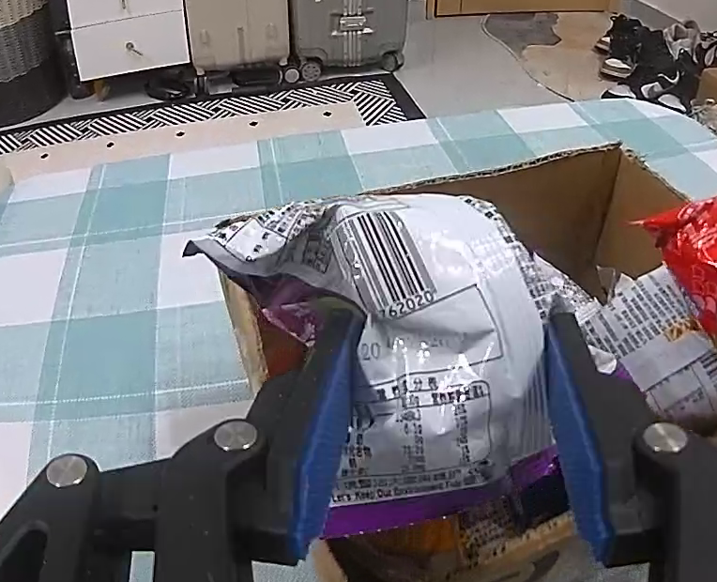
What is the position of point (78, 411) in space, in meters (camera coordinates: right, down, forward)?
(-0.191, 0.088, 0.356)

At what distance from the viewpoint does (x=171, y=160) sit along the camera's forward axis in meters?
0.583

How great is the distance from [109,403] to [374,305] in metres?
0.307

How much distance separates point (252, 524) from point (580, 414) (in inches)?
1.99

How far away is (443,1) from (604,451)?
2.718m

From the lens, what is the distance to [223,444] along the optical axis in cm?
8.0

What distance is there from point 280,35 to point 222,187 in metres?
1.529

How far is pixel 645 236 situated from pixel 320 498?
297mm

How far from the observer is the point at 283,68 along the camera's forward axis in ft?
6.425

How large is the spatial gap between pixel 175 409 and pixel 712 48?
2399mm

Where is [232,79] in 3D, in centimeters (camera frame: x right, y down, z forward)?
(-48.2, -75.2, 198.8)

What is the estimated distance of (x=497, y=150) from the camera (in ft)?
1.901

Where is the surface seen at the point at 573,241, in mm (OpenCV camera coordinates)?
(137, -29, 351)

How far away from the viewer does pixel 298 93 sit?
6.276 feet

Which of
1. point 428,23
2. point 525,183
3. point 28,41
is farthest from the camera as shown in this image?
point 428,23

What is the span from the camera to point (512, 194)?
319mm

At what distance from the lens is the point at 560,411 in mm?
97

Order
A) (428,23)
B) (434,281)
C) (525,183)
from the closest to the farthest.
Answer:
(434,281) → (525,183) → (428,23)

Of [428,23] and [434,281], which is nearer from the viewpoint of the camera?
[434,281]

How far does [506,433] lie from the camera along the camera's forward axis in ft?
0.397

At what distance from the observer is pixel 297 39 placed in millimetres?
1844

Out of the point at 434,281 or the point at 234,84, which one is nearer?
the point at 434,281

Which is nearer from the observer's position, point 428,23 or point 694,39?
point 694,39
